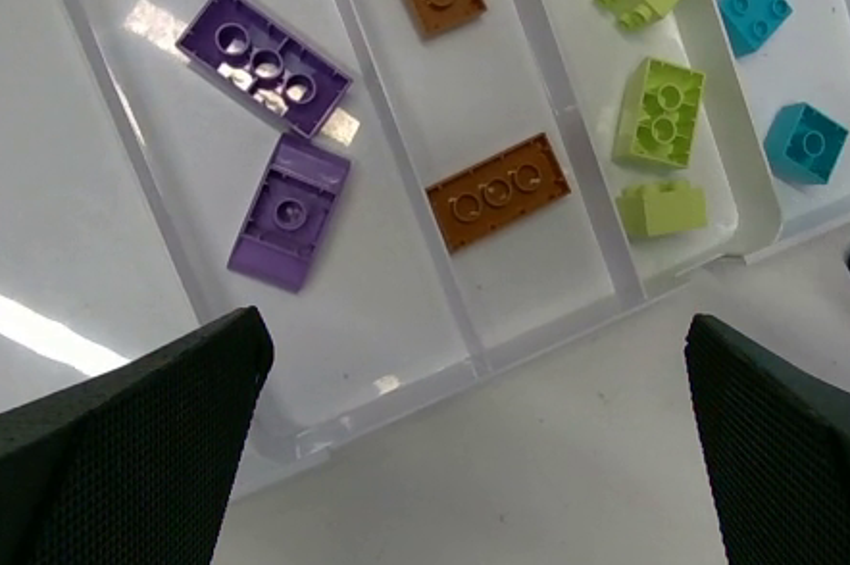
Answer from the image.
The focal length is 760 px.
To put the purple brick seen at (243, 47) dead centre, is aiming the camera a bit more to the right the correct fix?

No

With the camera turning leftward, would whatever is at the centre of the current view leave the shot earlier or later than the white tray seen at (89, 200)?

Earlier

